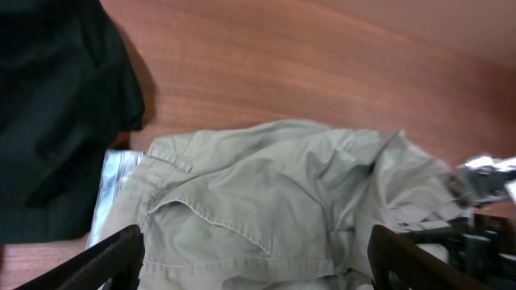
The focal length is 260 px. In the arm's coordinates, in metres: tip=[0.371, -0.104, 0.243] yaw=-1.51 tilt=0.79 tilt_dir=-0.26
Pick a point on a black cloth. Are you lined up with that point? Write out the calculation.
Black cloth: at (72, 101)
Where the gripper would land if lowered straight down: (198, 225)
Error right in the image ≈ -0.127 m
Error up in the image ≈ 0.111 m
Image right, in the arm's axes = (cos(yaw), sin(yaw)) = (cos(-1.51), sin(-1.51)) = (0.061, -0.998)
Image up, in the arm's axes = (-sin(yaw), cos(yaw)) = (0.998, 0.061)
Move = error right × image right + error up × image up = -0.127 × (0.061, -0.998) + 0.111 × (0.998, 0.061) = (0.103, 0.134) m
New position = tip + move = (0.371, -0.104) + (0.103, 0.134) = (0.474, 0.030) m
Distance to move = √(0.103² + 0.134²) = 0.169 m
Lined up (within 0.02 m)? 0.169 ≥ 0.02, so no
